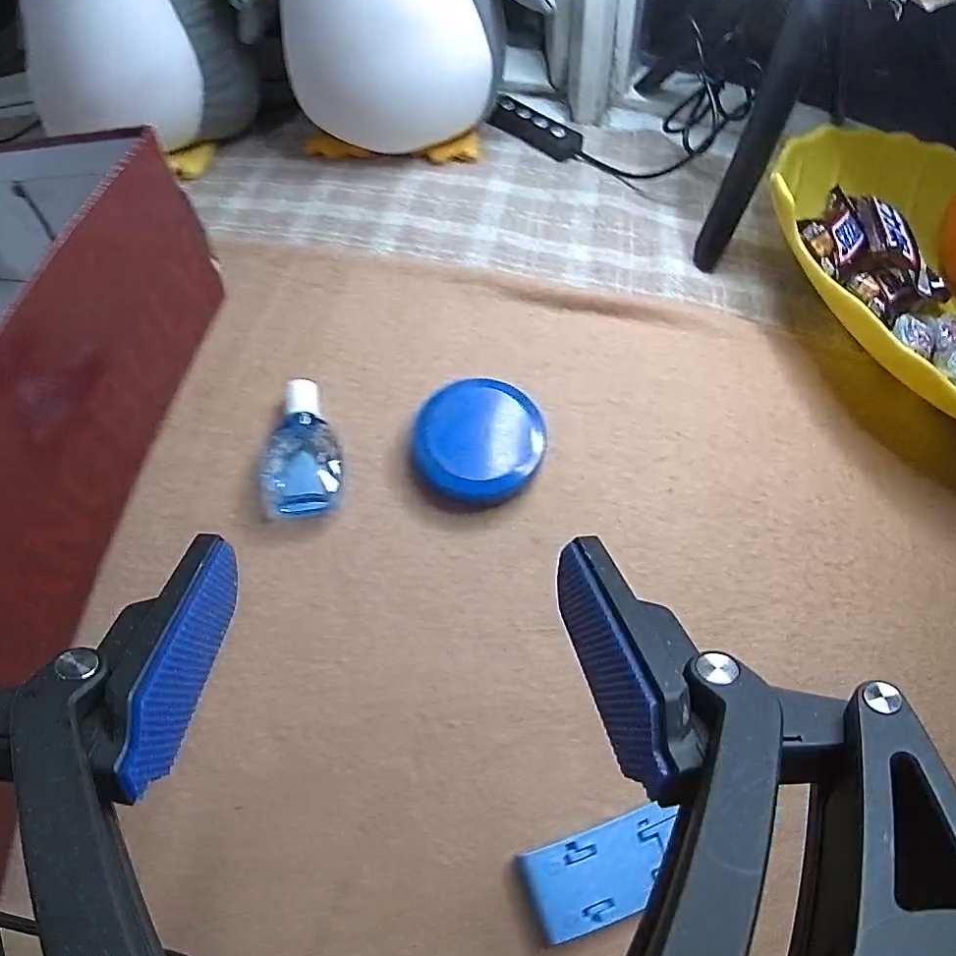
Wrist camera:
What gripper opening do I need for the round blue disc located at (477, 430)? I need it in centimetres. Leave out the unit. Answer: 4.9
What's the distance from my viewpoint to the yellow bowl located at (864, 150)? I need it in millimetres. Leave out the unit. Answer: 260
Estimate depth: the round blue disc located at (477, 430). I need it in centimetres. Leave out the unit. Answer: 22.4
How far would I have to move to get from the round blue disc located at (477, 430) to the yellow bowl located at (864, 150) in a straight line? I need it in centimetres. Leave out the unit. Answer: 29.6
